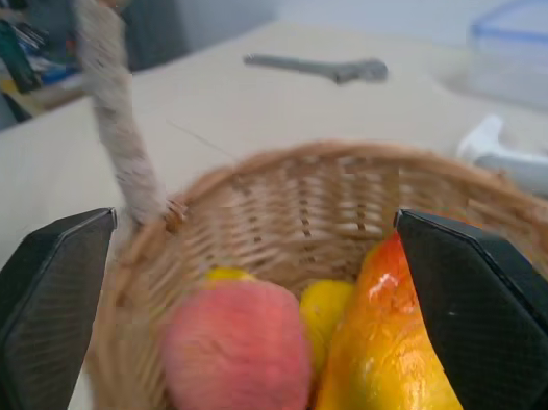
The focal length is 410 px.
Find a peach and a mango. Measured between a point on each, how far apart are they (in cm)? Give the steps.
Peach: pixel (235, 363), depth ≈ 15.1 cm
Mango: pixel (382, 356), depth ≈ 15.3 cm
Gap in the image plane ≈ 5.5 cm
Depth gap = 15.3 − 15.1 = 0.2 cm
Distance = √(gap in the image plane² + depth gap²) = √(5.5² + 0.2²) = 5.5 cm
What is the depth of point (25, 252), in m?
0.07
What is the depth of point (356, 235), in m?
0.26
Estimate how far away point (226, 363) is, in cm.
15.2
